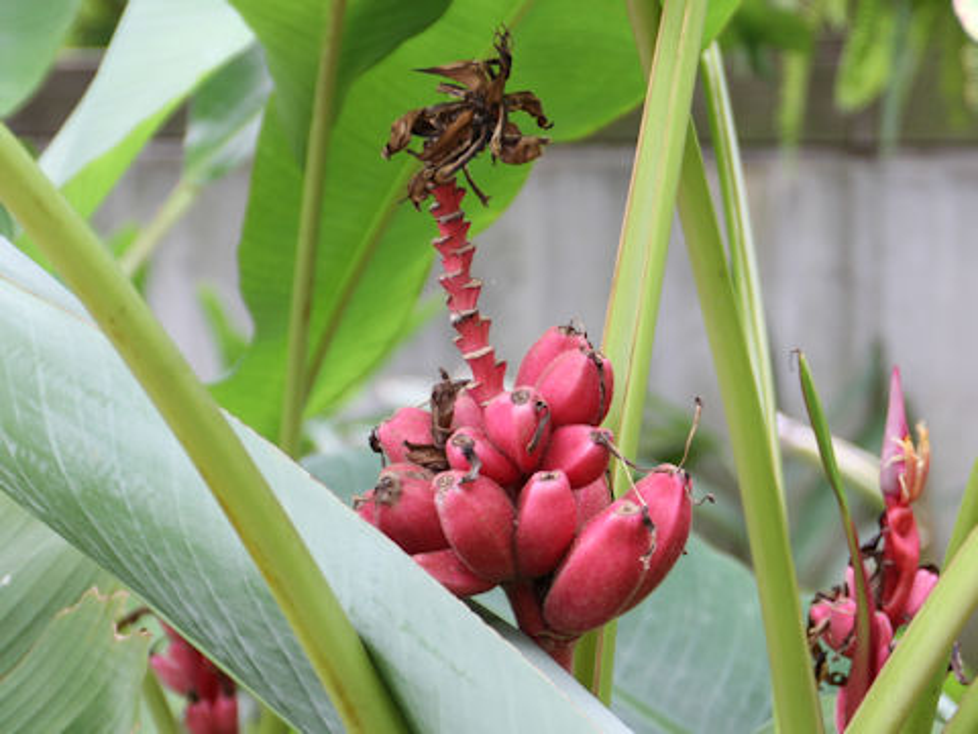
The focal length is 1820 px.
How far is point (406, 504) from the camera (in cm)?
79.3
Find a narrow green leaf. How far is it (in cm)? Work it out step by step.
Location: (846, 522)
Edge pixels: (801, 355), (866, 682)
Size in pixels = √((866 − 801)² + (682 − 355)²) = 333 px
Real size ≈ 16.5 cm
Depth = focal length × real size / size in pixels = 1820 × 16.5 / 333 = 90.2 cm
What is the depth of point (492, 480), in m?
0.788
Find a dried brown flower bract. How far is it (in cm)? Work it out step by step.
Location: (469, 123)
Edge pixels: (408, 184), (530, 92)
Size in pixels = √((530 − 408)² + (184 − 92)²) = 153 px
Real size ≈ 6.6 cm
Depth = focal length × real size / size in pixels = 1820 × 6.6 / 153 = 78.5 cm
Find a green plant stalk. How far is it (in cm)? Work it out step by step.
Location: (738, 237)
Edge pixels: (710, 45), (783, 482)
Size in pixels = √((783 − 710)² + (482 − 45)²) = 443 px
Real size ≈ 25.0 cm
Depth = focal length × real size / size in pixels = 1820 × 25.0 / 443 = 102.7 cm
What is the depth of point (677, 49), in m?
0.878
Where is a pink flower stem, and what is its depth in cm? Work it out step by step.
Location: (465, 294)
Edge pixels: (443, 184), (487, 400)
Size in pixels = √((487 − 443)² + (400 − 184)²) = 220 px
Real size ≈ 9.6 cm
Depth = focal length × real size / size in pixels = 1820 × 9.6 / 220 = 79.4 cm
